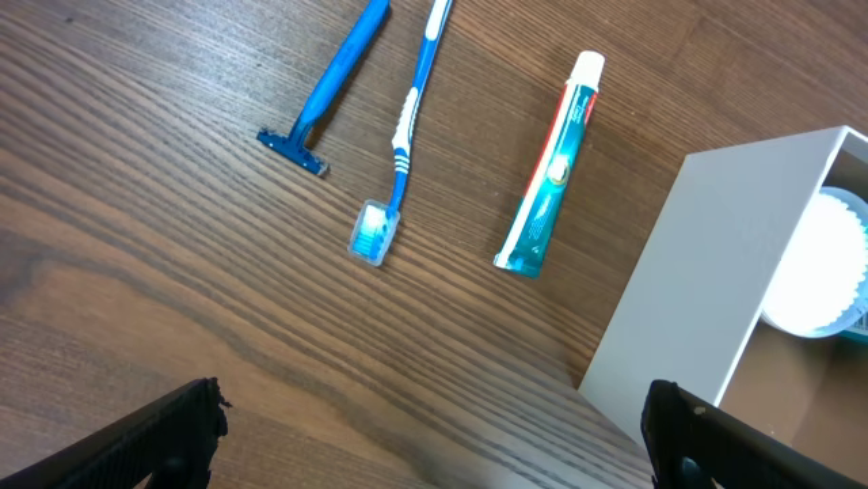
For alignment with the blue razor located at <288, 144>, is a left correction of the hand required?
yes
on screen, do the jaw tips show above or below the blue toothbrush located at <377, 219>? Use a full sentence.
The jaw tips appear below the blue toothbrush located at <377, 219> in the picture.
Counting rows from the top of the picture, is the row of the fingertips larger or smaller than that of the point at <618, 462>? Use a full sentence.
The row number is smaller for the fingertips.
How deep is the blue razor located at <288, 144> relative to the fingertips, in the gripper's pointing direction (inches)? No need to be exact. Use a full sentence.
Counting only the direction the gripper points, the blue razor located at <288, 144> is ahead of the jaw tips by 7 in.
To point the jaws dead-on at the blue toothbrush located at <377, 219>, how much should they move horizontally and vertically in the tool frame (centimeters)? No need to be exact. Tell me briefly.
Shift 3 cm left and 3 cm down.
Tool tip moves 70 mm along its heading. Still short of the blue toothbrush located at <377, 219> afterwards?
yes
